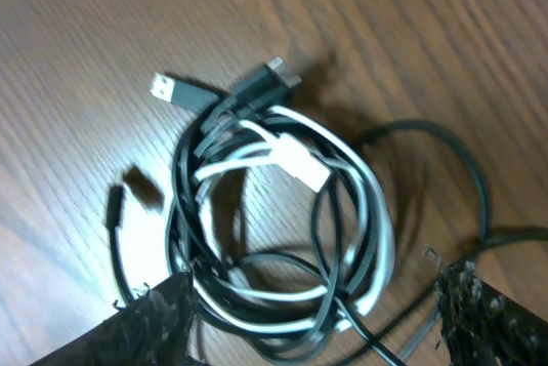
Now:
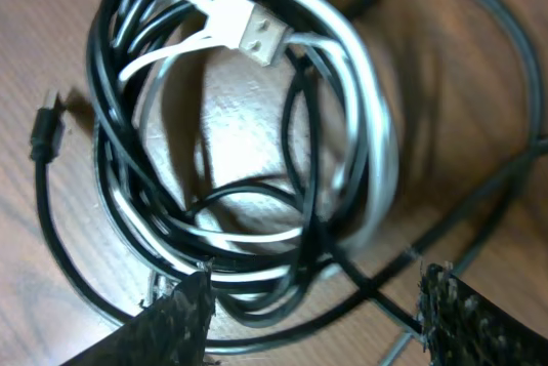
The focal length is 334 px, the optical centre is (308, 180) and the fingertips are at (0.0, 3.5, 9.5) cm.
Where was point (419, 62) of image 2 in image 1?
[409, 177]
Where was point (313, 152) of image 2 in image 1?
[338, 241]
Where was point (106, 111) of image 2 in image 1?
[179, 196]
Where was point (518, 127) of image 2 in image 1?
[473, 227]
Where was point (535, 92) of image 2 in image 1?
[482, 207]
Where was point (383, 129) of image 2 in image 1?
[387, 227]
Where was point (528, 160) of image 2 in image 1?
[479, 252]
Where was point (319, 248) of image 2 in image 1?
[336, 310]
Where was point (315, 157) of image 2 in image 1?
[339, 244]
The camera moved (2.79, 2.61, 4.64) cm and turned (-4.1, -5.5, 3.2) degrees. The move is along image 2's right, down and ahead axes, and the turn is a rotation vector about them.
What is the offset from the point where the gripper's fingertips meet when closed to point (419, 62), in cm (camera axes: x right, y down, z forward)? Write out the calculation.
In image 1: (409, 177)
Lens distortion: small
Corrected for the turn = (409, 177) rotated by (4.1, 5.5, -3.2) degrees = (445, 146)
Parallax in y = 146 - 62 = 84 px
Pixels from centre = 146 - 180 = -34 px
Depth = (focal length * move down - pixels from centre * move ahead) / parallax = (334 * 2.61 - (-34) * 4.64) / 84 = (871.74 - (-157.76)) / 84 = 1029.5 / 84 = 12.3 cm
Right of the camera = (x - centre x) * depth / focal length = (419 - 308) * 12.3 / 334 = 4.1 cm
Down from the camera = (y - centre y) * depth / focal length = (62 - 180) * 12.3 / 334 = -4.3 cm
From the fingertips = (right, down, depth) - fingertips = (4.1, -4.3, 12.3) - (0.0, 3.5, 9.5) = (4.1, -7.8, 2.8) cm
If I closed now, would that point be between the fingertips? no
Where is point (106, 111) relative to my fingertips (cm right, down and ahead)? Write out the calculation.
In image 1: (179, 196)
Lens distortion: small
Corrected for the turn = (179, 196) rotated by (4.1, 5.5, -3.2) degrees = (215, 178)
Parallax in x = 215 - 106 = 109 px
Pixels from centre = 215 - 308 = -93 px
Depth = (focal length * move right - pixels from centre * move ahead) / parallax = (334 * 2.79 - (-93) * 4.64) / 109 = (931.86 - (-431.52)) / 109 = 1363.38 / 109 = 12.5 cm
Right of the camera = (x - centre x) * depth / focal length = (106 - 308) * 12.5 / 334 = -7.6 cm
Down from the camera = (y - centre y) * depth / focal length = (111 - 180) * 12.5 / 334 = -2.6 cm
From the fingertips = (right, down, depth) - fingertips = (-7.6, -2.6, 12.5) - (0.0, 3.5, 9.5) = (-7.6, -6.1, 3.0) cm
If I closed now, would that point be between the fingertips? no
